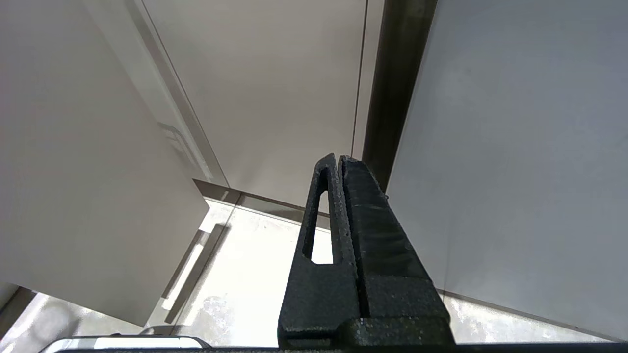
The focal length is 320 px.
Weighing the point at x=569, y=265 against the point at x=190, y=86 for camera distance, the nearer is the point at x=569, y=265.
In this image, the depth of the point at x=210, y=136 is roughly 65.0 centimetres.
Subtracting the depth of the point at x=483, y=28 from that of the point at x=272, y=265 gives 56.9 centimetres.
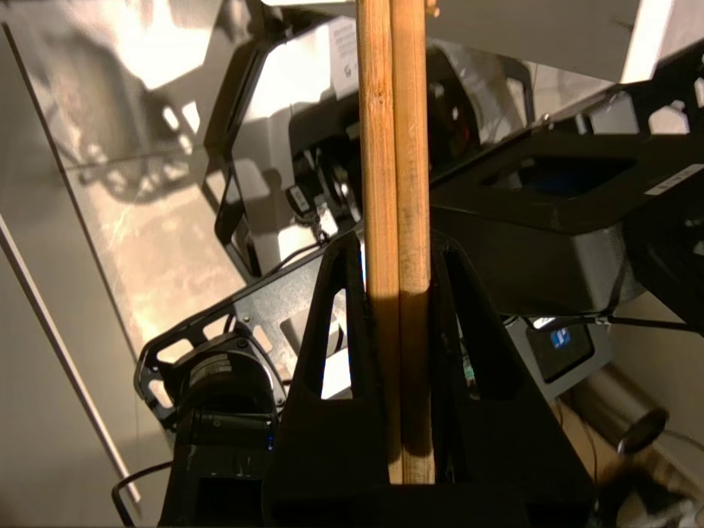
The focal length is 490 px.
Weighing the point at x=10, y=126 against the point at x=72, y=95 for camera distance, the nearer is the point at x=10, y=126.
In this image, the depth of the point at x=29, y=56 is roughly 75.2 centimetres.
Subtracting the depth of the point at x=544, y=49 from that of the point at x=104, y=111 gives 59.9 centimetres.
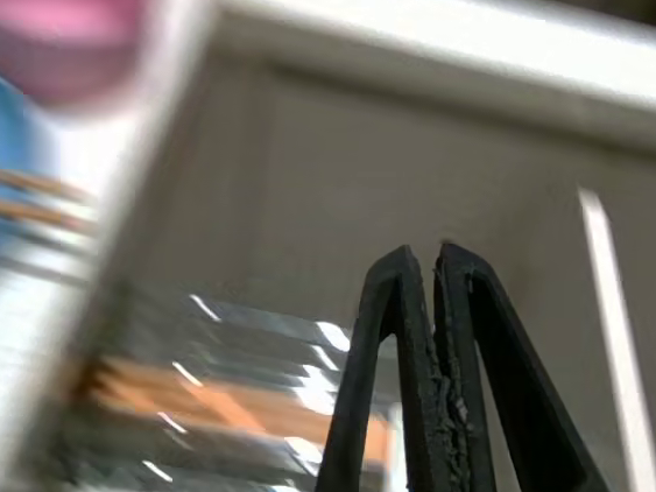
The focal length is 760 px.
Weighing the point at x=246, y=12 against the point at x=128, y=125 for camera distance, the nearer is the point at x=128, y=125.
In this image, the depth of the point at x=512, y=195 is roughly 71.3 centimetres.
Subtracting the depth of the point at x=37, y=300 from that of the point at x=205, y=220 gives 40.1 centimetres.
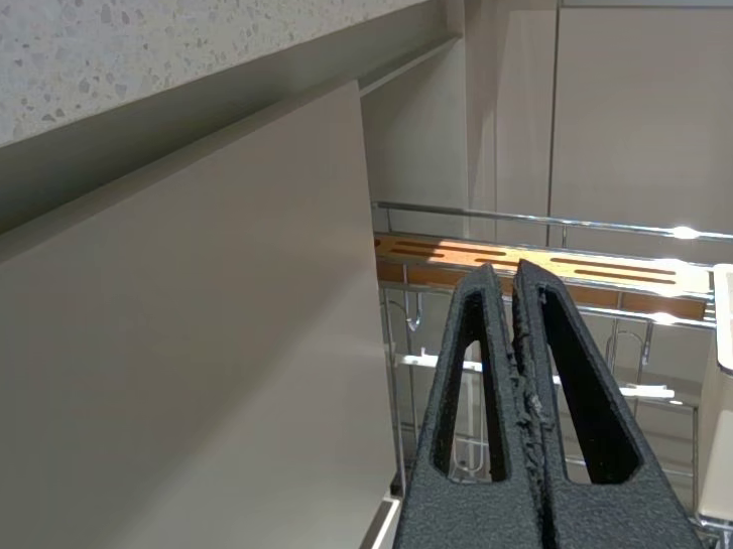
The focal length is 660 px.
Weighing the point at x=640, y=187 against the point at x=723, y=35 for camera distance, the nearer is the point at x=723, y=35.
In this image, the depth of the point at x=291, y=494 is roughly 39.5 centimetres.
